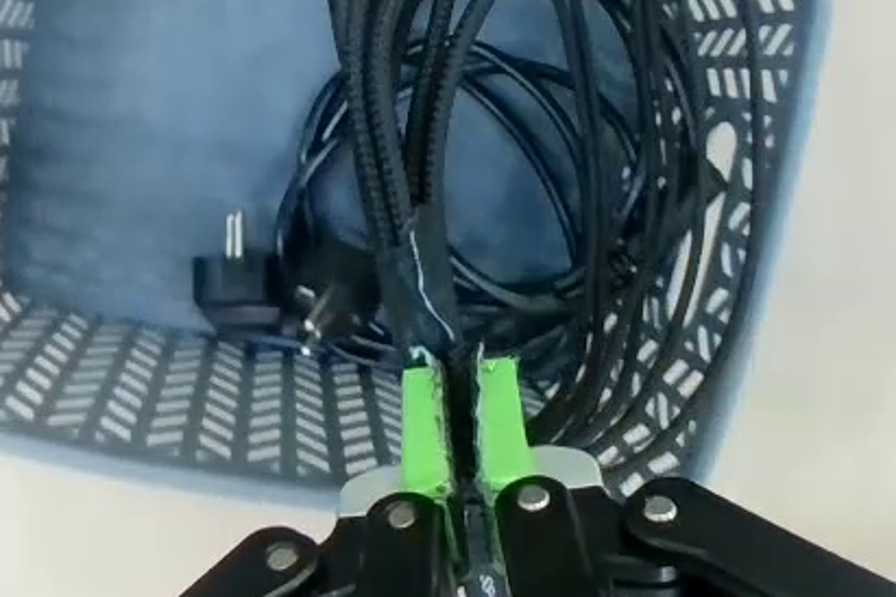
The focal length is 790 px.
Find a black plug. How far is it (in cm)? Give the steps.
Position in the image: (236, 299)
Endpoints: (193, 287), (270, 269)
Apparent size = √((270 - 193)² + (287 - 269)²) = 79 px
True size ≈ 3.3 cm
Distance = focal length × true size / apparent size = 790 × 3.3 / 79 = 33.0 cm
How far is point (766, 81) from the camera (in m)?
0.279
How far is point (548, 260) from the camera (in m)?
0.379
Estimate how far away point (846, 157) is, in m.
0.417
